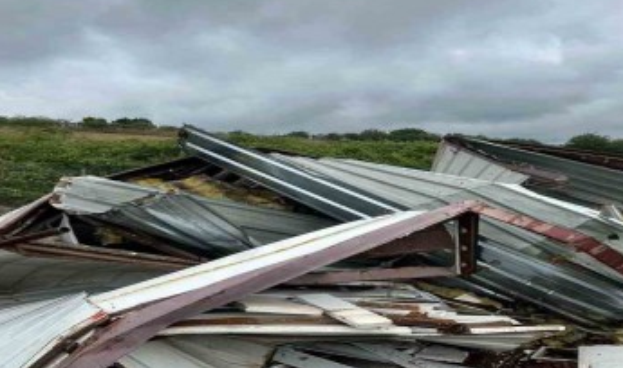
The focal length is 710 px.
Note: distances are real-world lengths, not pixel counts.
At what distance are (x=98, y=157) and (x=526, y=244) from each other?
19.1 m

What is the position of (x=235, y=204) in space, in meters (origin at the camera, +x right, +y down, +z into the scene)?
(-0.58, 0.16, 5.57)

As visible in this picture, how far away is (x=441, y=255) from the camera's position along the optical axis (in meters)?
4.96

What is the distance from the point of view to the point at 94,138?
95.9 ft

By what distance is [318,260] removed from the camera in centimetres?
400

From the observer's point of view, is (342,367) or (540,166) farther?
(540,166)

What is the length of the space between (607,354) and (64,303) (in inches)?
123

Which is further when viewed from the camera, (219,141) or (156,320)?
(219,141)

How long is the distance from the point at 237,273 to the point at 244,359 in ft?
1.54

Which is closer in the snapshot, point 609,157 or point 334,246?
point 334,246

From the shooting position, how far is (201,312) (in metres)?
3.55

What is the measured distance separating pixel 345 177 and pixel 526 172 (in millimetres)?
2772

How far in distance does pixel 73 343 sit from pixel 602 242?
3.20m

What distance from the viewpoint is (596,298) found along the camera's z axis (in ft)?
15.2

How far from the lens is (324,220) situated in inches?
223

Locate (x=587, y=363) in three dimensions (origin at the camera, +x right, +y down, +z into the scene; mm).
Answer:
(1620, 1052, 4041)

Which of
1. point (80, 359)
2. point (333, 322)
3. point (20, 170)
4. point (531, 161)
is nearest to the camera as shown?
point (80, 359)

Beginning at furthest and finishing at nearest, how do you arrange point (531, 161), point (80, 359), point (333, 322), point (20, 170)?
point (20, 170) > point (531, 161) > point (333, 322) > point (80, 359)

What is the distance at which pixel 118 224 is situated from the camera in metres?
5.20

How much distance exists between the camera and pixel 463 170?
898cm

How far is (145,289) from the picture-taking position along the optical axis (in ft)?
12.4

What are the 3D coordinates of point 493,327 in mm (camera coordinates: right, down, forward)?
(1080, 847, 4113)

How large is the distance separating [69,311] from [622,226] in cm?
346
